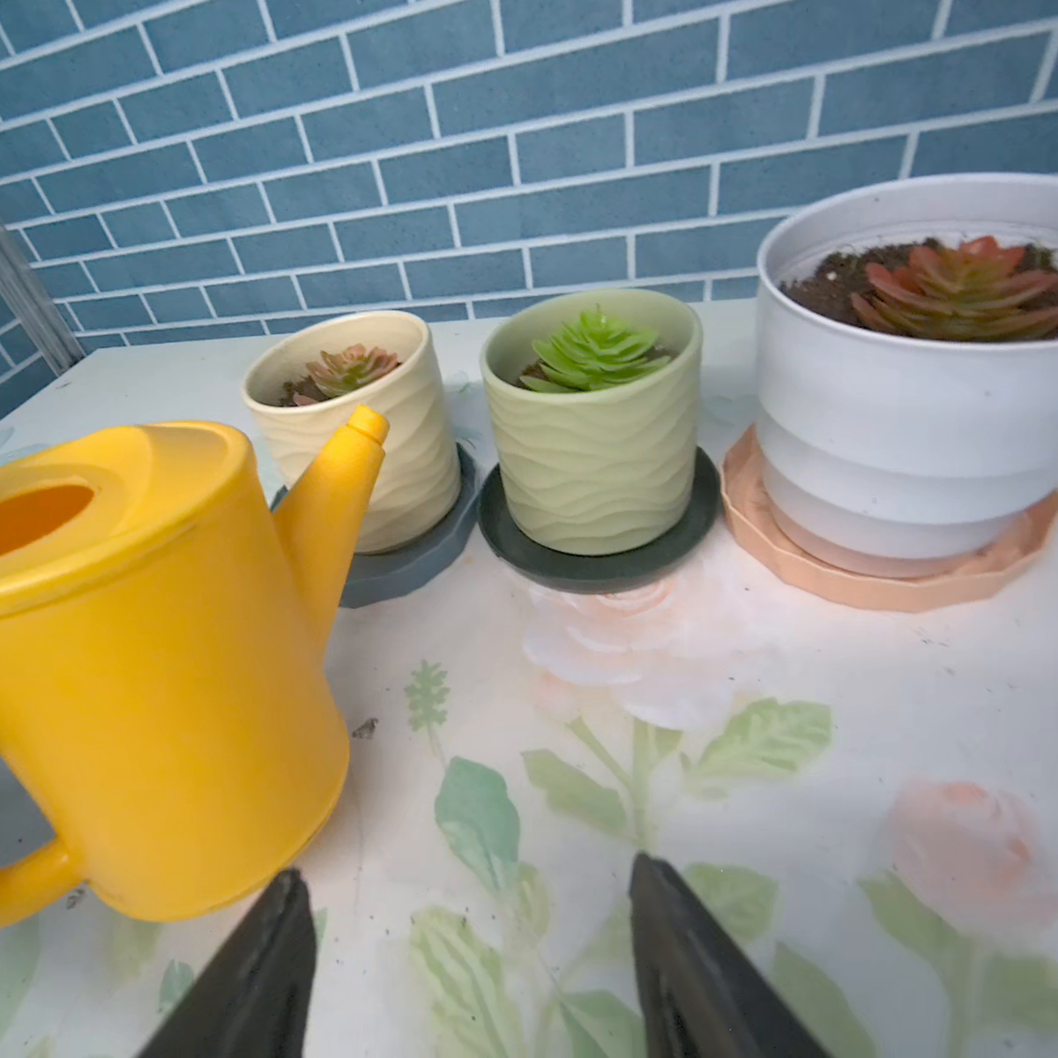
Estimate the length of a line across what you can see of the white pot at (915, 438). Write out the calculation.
True size ≈ 14.4 cm
Edge pixels: (990, 174), (990, 541)
Size in pixels = 541 - 174 = 367 px
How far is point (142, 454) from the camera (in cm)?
17.0
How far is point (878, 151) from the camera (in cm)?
42.8
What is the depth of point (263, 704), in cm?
17.3
